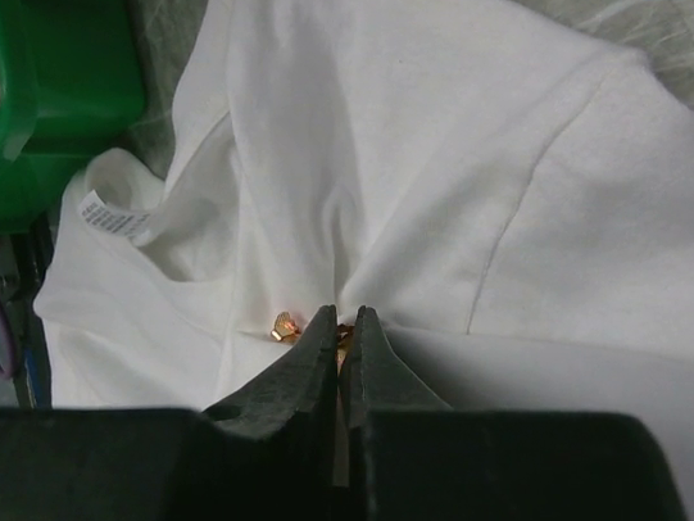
(1) Along the viewing direction, how far away is the spot at pixel (x=217, y=121) (cm)?
Solution: 17.4 cm
(2) Distance of the spot at pixel (x=279, y=389) from the lens (cm)?
Solution: 8.6 cm
(3) how far the spot at pixel (x=588, y=68) from the spot at pixel (x=381, y=489)
(Unit: cm)
Solution: 10.2 cm
(4) the spot at pixel (x=381, y=489) vs the spot at pixel (x=685, y=5), which is further away
Solution: the spot at pixel (x=685, y=5)
(5) closest to cam between the spot at pixel (x=91, y=271) and the spot at pixel (x=588, y=68)?
Solution: the spot at pixel (x=588, y=68)
